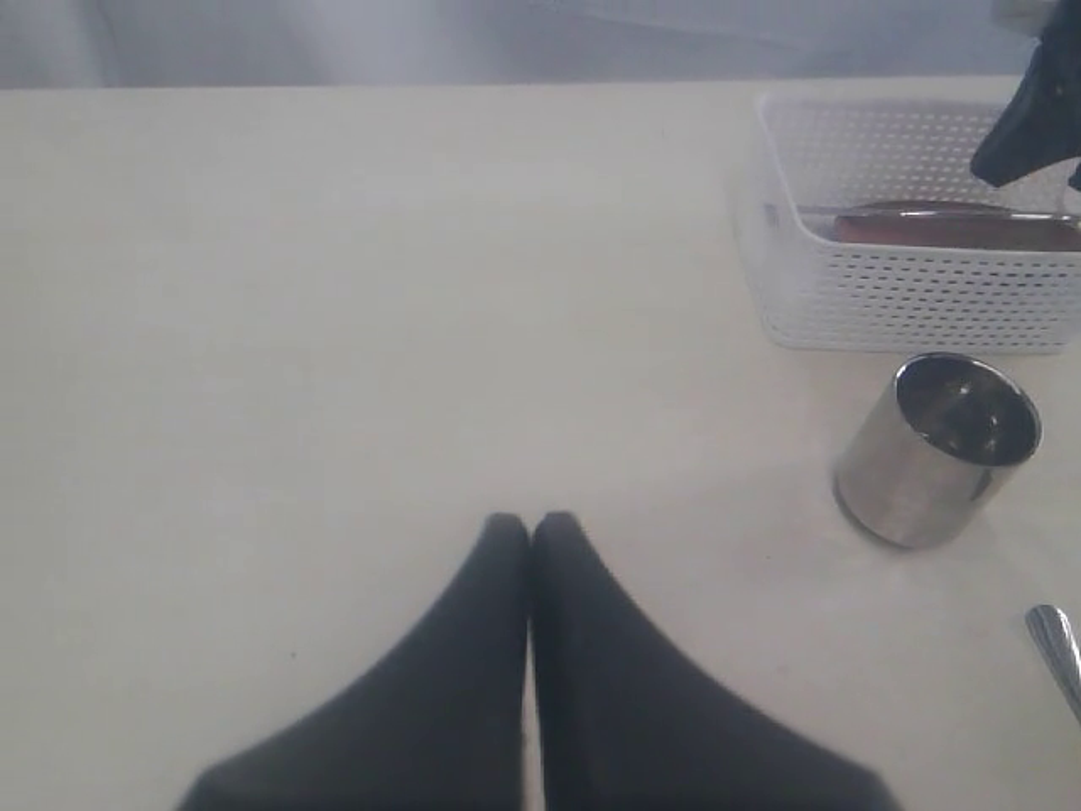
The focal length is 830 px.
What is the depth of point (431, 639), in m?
0.080
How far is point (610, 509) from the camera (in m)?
0.425
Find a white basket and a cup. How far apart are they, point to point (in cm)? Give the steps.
White basket: pixel (828, 294), depth: about 47.5 cm
Cup: pixel (951, 426), depth: about 41.4 cm
Gap across the image: about 8.1 cm
Depth gap = 47.5 - 41.4 = 6.1 cm
Total distance = sqrt(gap across the image^2 + depth gap^2) = sqrt(8.1^2 + 6.1^2) = 10.1 cm
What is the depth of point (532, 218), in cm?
57.6
